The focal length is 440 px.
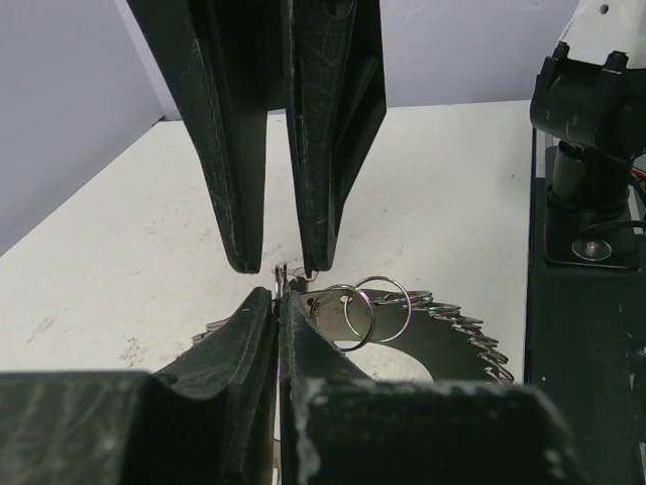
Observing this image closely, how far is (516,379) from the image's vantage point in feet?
1.095

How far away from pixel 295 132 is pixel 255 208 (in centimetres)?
3.3

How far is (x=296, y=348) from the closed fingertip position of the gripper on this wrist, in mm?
59

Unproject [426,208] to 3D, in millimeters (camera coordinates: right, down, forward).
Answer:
(117, -38, 508)

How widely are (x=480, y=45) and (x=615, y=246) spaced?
399 millimetres

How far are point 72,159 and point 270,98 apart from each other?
0.746 m

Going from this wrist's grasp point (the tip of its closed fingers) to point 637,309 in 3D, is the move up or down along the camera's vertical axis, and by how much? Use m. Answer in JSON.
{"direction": "down", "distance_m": 0.034}

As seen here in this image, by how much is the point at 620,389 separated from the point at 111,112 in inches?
34.95

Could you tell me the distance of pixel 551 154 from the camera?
0.525 m

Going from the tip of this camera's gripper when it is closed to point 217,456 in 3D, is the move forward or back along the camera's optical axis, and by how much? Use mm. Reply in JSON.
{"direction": "back", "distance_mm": 95}

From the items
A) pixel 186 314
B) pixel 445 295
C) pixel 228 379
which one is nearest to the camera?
pixel 228 379

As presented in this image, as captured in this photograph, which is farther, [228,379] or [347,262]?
[347,262]

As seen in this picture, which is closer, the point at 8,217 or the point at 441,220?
the point at 441,220

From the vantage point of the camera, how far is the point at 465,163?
561 mm

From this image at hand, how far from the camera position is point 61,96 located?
732mm

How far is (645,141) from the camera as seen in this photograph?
373mm

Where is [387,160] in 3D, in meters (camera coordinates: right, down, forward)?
(0.086, -0.112, 0.605)

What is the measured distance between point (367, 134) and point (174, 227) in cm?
46.6

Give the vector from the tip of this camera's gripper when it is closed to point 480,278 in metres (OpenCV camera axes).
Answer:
(0.161, 0.015, 0.267)

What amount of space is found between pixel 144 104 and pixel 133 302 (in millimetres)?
583

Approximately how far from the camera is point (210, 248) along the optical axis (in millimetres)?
531

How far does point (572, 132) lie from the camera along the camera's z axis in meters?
0.378

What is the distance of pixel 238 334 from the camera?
98 millimetres

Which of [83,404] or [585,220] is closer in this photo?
[83,404]

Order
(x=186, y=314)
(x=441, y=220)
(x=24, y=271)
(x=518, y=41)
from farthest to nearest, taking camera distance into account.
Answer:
(x=518, y=41)
(x=24, y=271)
(x=441, y=220)
(x=186, y=314)

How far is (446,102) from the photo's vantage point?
0.744m

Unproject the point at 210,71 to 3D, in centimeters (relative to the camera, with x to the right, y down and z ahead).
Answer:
(-3.3, -5.1, 12.8)
